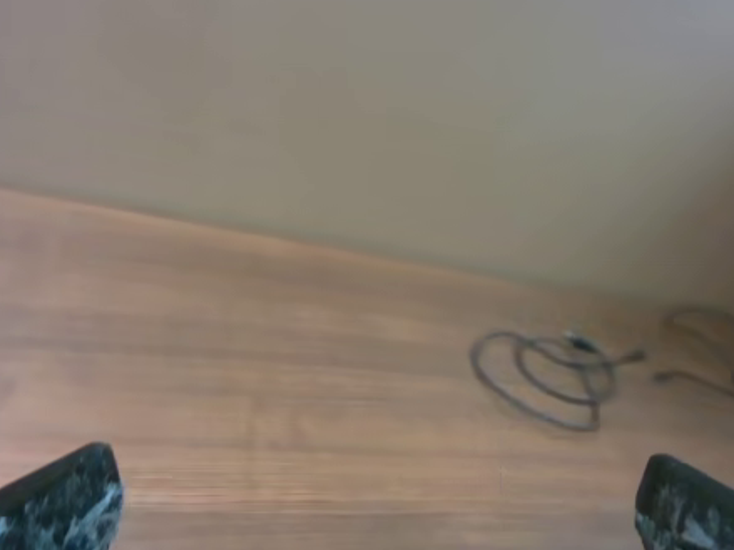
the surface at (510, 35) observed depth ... 60.5 cm.
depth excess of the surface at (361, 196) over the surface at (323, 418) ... 24.6 cm.
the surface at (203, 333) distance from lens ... 47.8 cm.
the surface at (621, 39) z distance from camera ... 62.9 cm.
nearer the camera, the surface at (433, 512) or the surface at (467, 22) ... The surface at (433, 512).
